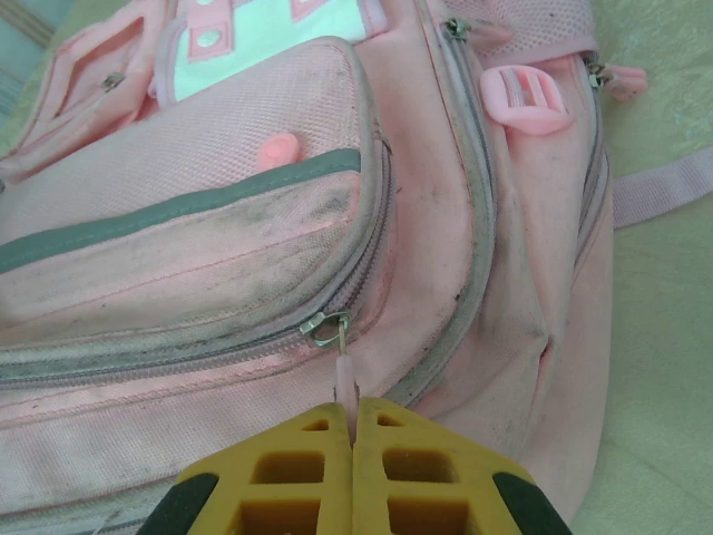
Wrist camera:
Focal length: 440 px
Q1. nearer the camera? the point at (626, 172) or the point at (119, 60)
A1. The point at (626, 172).

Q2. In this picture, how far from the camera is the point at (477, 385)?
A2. Approx. 15.3cm.

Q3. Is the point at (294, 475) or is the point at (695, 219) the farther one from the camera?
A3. The point at (695, 219).

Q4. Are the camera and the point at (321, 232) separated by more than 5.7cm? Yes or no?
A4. Yes.

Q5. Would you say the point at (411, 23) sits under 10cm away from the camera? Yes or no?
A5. No.

